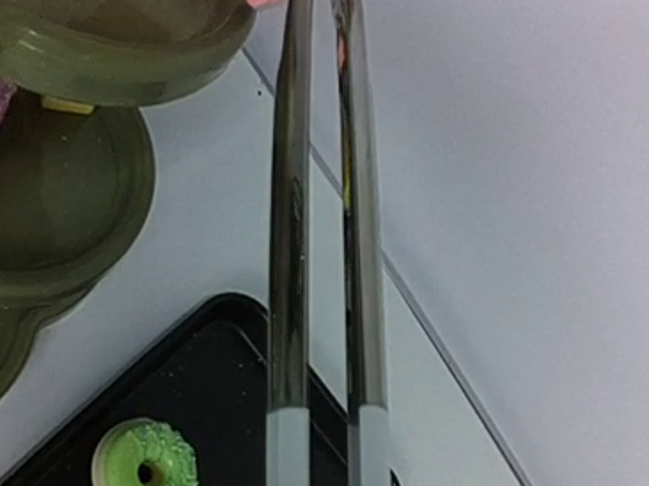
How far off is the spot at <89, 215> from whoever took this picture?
roughly 0.262m
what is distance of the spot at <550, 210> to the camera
roughly 0.504m
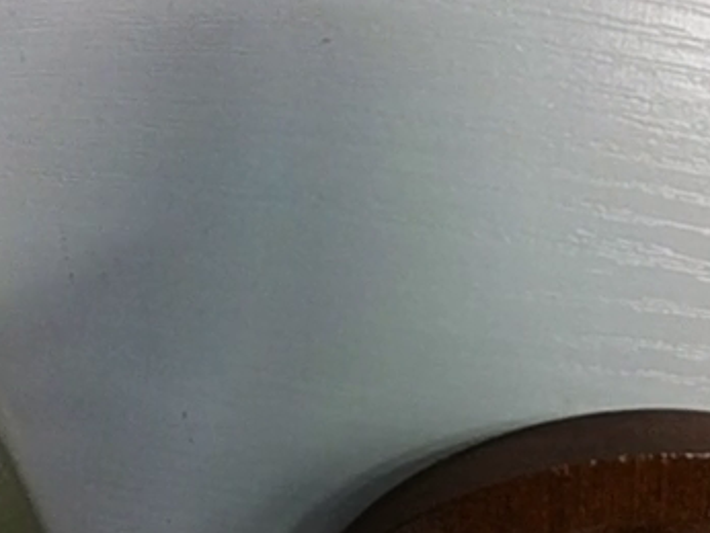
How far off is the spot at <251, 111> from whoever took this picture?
roughly 0.080m
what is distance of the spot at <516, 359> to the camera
roughly 0.081m
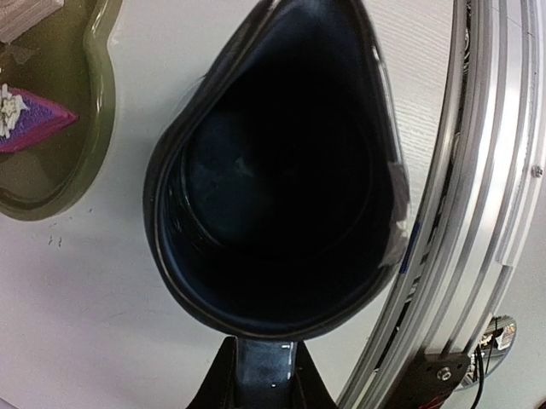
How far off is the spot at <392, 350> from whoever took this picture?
roughly 0.218m
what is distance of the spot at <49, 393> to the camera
roughly 0.230m
